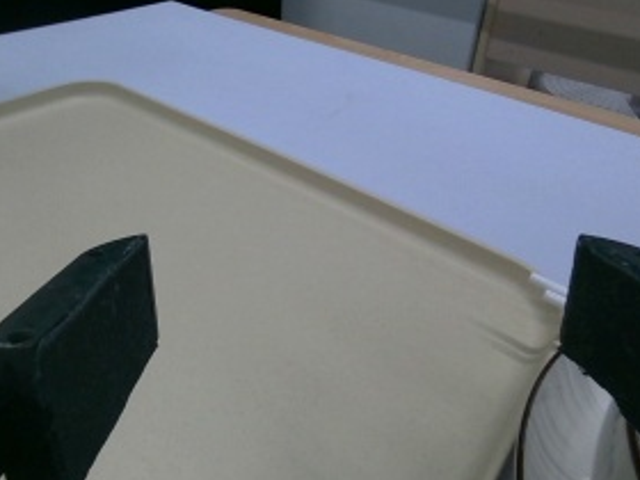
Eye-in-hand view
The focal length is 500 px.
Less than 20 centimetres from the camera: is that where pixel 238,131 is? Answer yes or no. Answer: No.
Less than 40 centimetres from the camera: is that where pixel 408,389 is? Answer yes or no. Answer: Yes.
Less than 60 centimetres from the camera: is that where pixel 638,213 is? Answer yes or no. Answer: Yes.
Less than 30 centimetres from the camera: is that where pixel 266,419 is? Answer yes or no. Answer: Yes.
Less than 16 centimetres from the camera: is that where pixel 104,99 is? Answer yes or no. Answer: No.
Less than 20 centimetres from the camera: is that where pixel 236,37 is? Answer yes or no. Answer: No.
